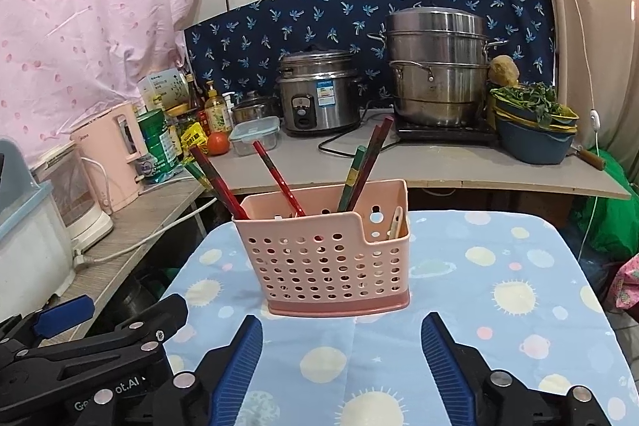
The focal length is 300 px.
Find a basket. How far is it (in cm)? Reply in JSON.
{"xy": [322, 264], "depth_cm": 32.0}
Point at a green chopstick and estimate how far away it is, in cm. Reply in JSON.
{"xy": [349, 185], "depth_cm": 25.4}
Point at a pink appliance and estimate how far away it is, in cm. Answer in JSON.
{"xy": [111, 140], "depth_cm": 52.0}
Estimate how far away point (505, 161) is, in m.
0.63
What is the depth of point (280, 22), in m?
0.86
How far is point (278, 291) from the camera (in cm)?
35.8
